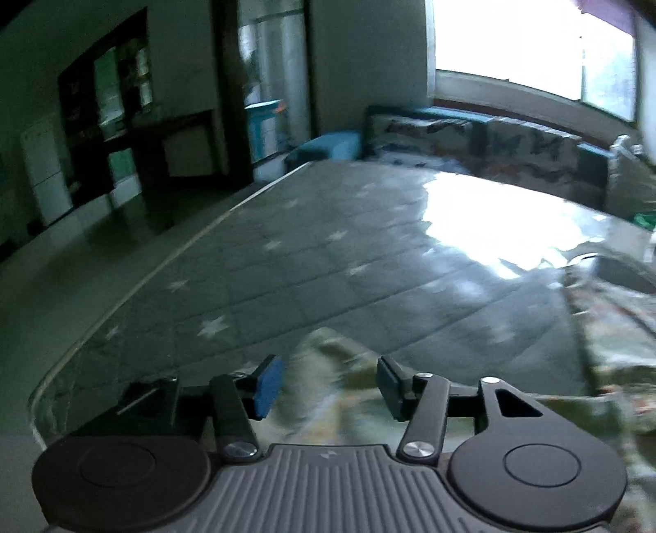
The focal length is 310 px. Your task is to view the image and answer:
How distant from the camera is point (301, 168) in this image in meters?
0.589

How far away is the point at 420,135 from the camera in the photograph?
1.561 m

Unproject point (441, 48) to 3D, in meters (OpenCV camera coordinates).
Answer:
(0.942, -2.034, 1.852)

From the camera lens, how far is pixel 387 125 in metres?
1.613

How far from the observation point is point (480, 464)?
51 mm

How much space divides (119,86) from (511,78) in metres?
3.826

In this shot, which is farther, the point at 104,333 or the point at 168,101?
the point at 168,101

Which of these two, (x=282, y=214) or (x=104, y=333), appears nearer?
(x=104, y=333)

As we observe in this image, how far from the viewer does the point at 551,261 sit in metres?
0.299

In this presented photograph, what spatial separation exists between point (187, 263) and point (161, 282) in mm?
39

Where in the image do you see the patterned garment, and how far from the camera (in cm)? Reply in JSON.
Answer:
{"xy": [328, 369], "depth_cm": 20.0}

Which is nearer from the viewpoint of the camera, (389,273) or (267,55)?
(389,273)

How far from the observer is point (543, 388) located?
171 mm

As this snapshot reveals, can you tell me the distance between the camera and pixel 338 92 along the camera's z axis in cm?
175.8

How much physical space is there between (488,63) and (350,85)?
1324 millimetres

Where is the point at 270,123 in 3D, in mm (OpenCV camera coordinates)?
(-674, -1872, 3049)

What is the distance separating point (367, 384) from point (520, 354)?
0.406ft

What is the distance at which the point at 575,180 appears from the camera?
4.312 ft
